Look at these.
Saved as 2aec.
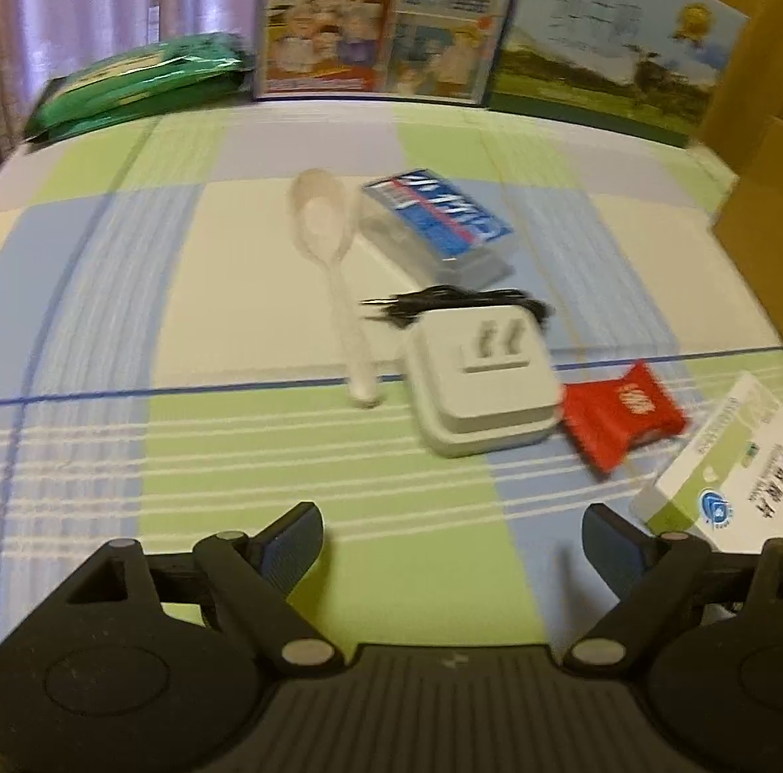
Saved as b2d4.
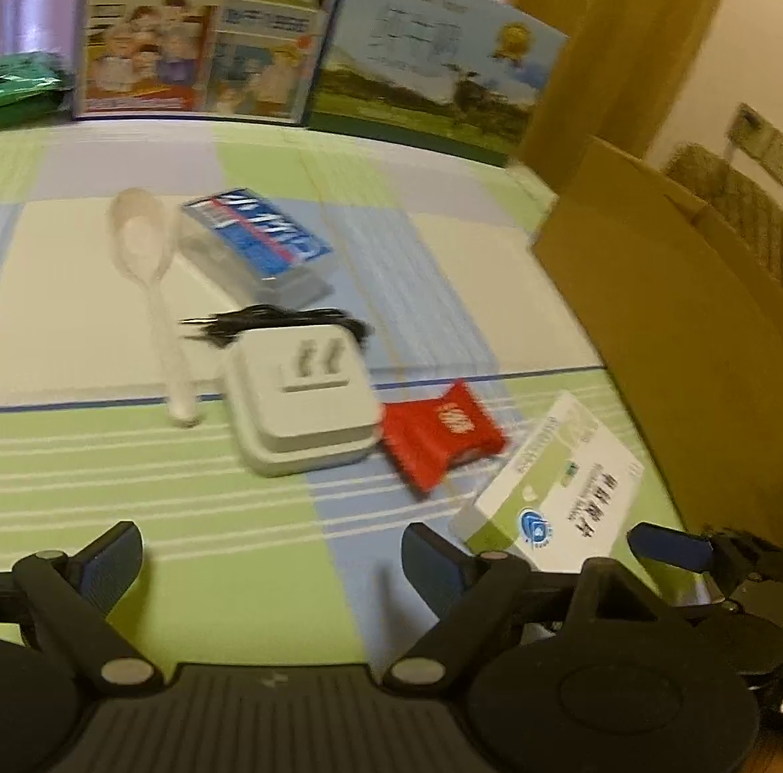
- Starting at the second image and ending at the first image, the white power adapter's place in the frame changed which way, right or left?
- Right
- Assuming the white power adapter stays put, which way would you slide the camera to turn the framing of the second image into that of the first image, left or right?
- Left
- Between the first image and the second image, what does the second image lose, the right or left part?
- Left
